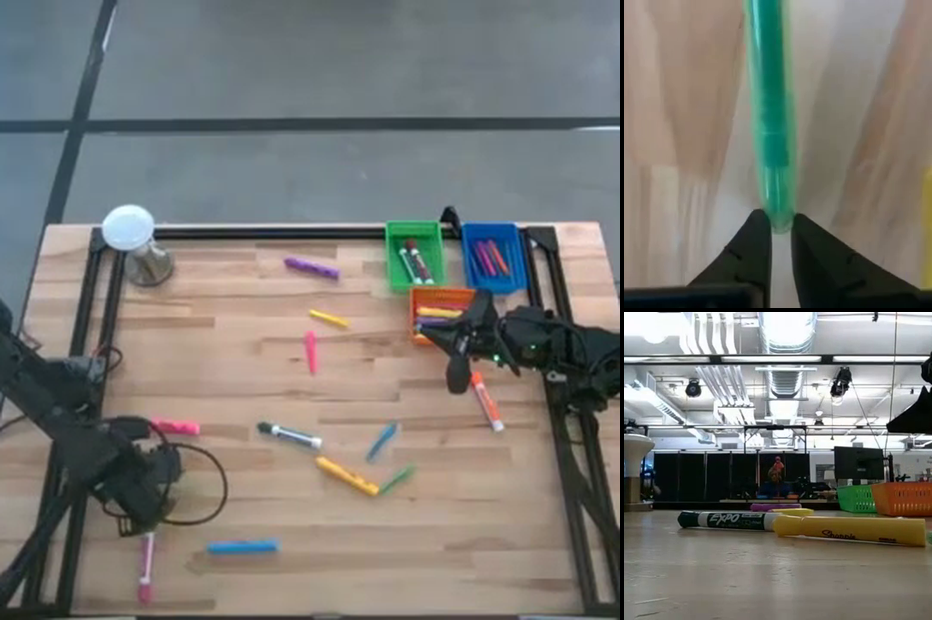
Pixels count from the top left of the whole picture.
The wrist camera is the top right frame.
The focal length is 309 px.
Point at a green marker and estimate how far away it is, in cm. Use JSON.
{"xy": [770, 112], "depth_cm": 10.1}
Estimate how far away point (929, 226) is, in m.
0.117
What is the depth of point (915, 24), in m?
0.093
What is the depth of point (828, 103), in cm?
10.2
